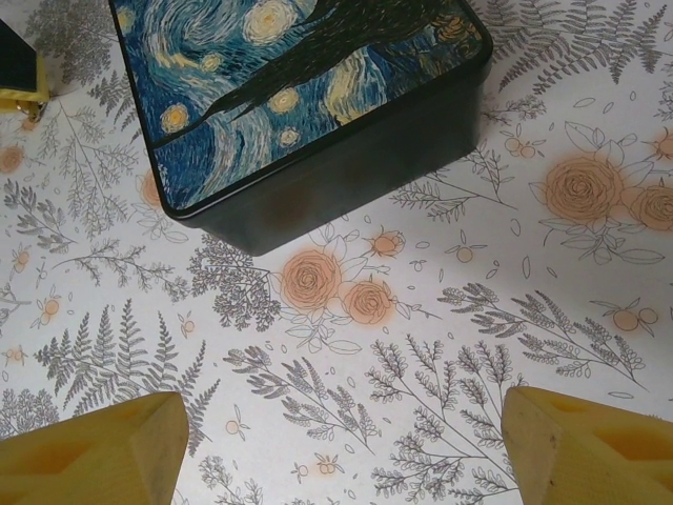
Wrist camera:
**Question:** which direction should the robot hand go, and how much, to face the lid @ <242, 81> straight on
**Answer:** Left by 5.1 cm, up by 6.2 cm

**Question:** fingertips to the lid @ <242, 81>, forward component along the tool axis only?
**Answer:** 16.3 cm

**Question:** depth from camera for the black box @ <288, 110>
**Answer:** 20.2 cm

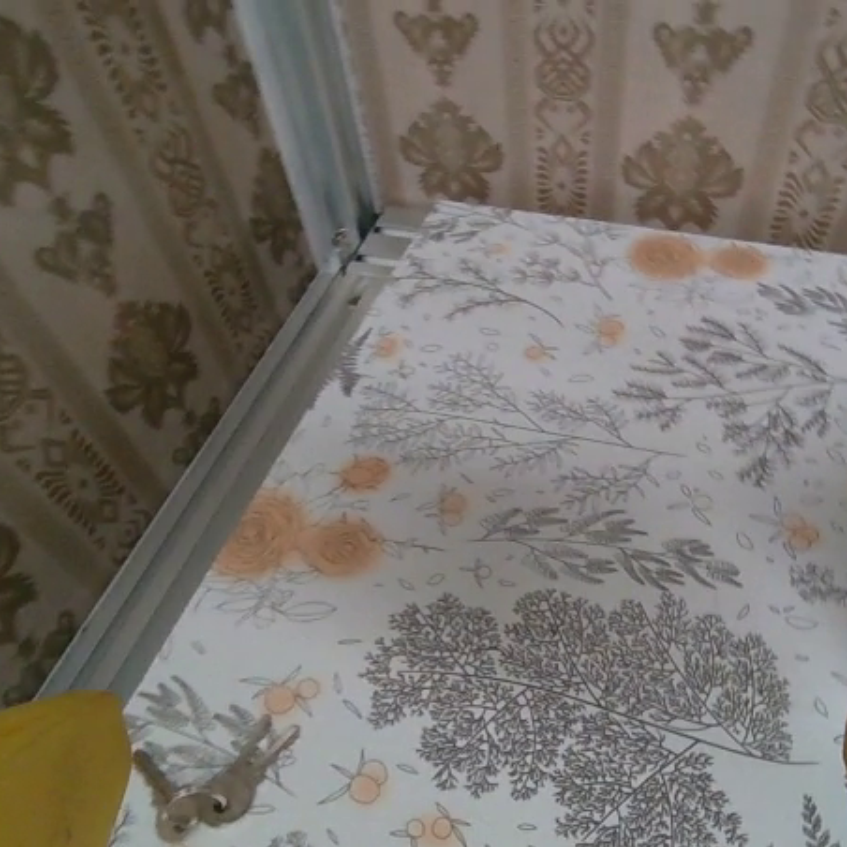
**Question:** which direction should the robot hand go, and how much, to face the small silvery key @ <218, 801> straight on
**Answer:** Left by 9.2 cm, down by 15.2 cm

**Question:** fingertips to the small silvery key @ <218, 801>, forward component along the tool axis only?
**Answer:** 10.7 cm

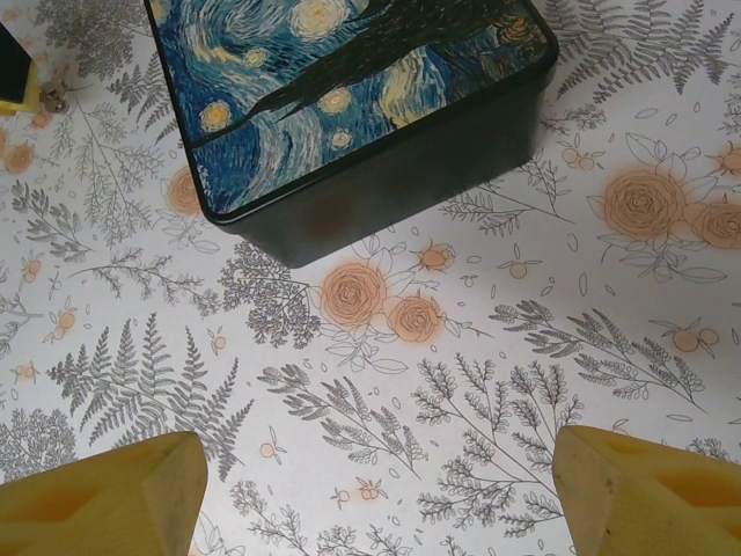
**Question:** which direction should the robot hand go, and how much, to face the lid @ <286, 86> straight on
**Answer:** Left by 4.3 cm, up by 6.3 cm

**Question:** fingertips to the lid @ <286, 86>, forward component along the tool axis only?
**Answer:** 17.0 cm

